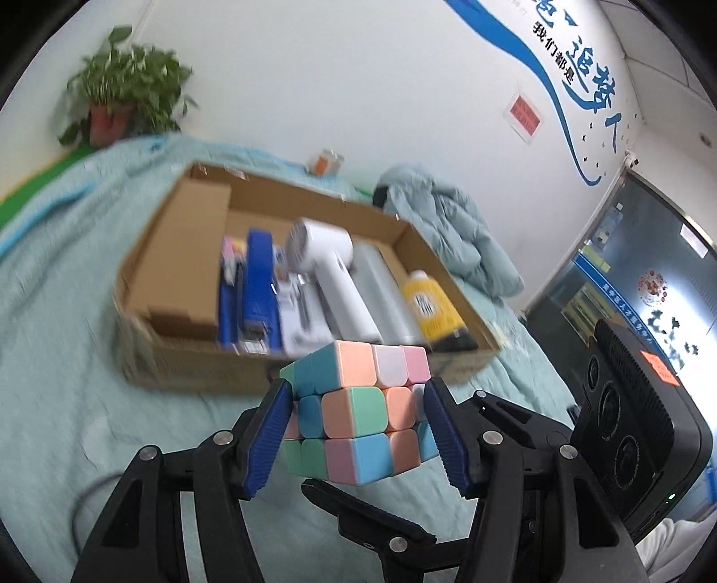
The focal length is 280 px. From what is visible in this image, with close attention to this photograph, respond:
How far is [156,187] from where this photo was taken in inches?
15.19

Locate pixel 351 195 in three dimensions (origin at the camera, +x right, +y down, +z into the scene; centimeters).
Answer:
(-2.2, -37.0, 83.2)

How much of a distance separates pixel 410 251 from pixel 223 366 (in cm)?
45.7

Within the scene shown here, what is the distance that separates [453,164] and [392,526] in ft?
4.36

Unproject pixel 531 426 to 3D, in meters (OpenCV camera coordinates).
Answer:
(0.106, 0.071, 0.134)

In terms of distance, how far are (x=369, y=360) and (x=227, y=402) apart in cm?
16.8

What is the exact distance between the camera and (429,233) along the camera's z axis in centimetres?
65.0

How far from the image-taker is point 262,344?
0.22 m

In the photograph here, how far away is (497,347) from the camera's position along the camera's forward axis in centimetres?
36.3

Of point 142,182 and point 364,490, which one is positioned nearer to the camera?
point 364,490

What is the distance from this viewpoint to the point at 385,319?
0.27 meters

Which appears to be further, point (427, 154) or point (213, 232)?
point (427, 154)

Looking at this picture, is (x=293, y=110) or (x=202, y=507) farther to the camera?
(x=293, y=110)

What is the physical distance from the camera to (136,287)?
0.560ft

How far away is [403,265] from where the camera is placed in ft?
1.87

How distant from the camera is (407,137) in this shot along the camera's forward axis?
3.093ft

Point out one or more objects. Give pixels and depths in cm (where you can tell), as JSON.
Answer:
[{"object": "teal cloth", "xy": [66, 314]}, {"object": "cardboard box", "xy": [153, 358], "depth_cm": 16.1}, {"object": "white dryer", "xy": [327, 272], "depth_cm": 28.0}]

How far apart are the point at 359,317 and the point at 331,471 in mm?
159
